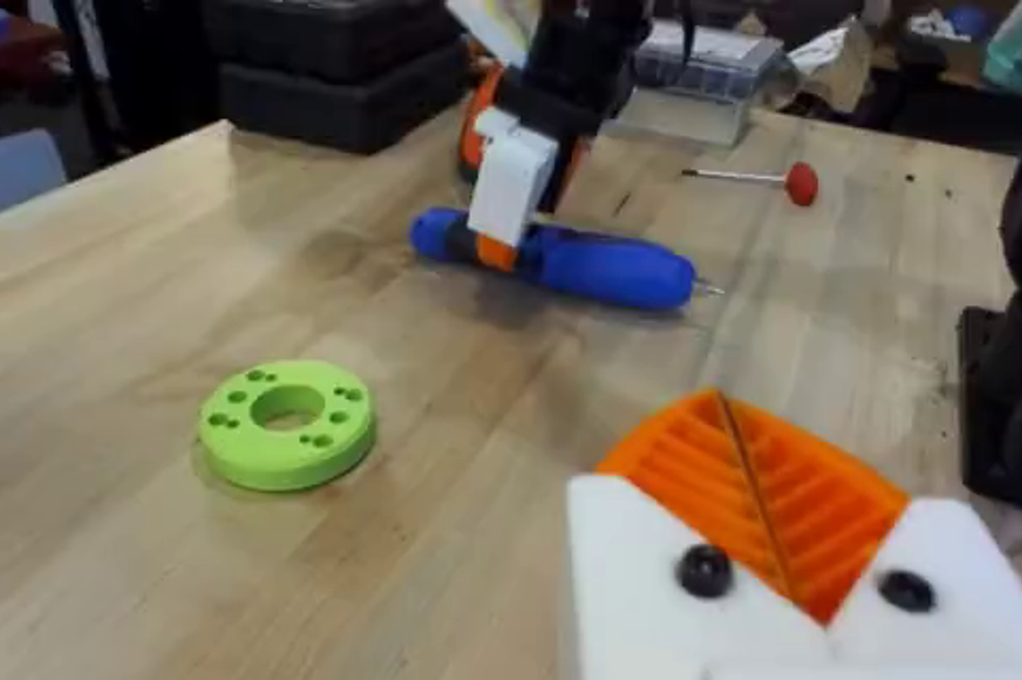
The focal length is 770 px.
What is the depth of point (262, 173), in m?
0.687
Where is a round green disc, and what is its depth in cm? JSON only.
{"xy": [285, 426], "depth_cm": 41.9}
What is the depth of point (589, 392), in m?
0.466
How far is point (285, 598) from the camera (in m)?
0.336
